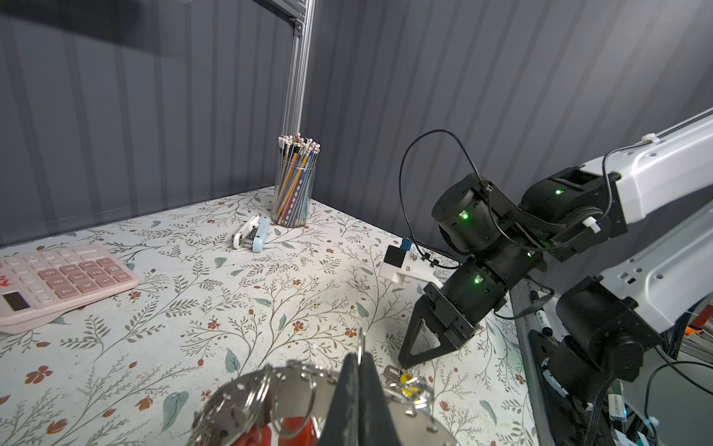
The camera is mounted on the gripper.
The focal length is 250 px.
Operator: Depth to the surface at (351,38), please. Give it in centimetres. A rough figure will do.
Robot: The camera is 67 centimetres from the surface at (351,38).
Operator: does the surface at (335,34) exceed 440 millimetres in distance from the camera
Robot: yes
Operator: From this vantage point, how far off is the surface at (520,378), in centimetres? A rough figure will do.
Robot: Estimated at 37 centimetres.
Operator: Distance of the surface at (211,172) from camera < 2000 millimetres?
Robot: yes
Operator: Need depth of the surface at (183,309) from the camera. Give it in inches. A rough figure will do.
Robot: Close to 13 inches.
